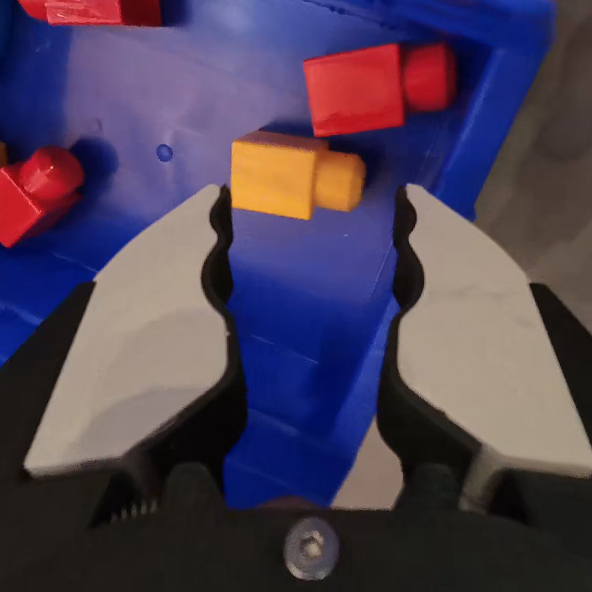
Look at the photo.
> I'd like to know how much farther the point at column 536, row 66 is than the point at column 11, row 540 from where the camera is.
0.076 metres.
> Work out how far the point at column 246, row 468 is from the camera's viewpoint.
0.223 metres.
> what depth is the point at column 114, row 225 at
0.274 metres.
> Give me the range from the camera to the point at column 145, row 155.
0.244 metres.
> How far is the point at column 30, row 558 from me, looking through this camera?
0.058 metres.
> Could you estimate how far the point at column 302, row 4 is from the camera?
0.184 metres.
